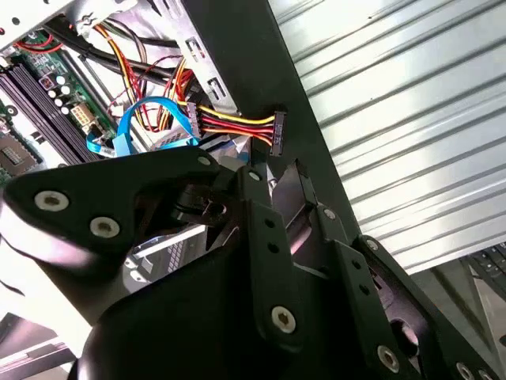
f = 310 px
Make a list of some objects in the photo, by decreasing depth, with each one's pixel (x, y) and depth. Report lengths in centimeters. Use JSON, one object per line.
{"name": "black keyboard", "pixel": [489, 264], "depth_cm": 58.1}
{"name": "green computer motherboard", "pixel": [18, 156], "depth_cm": 34.2}

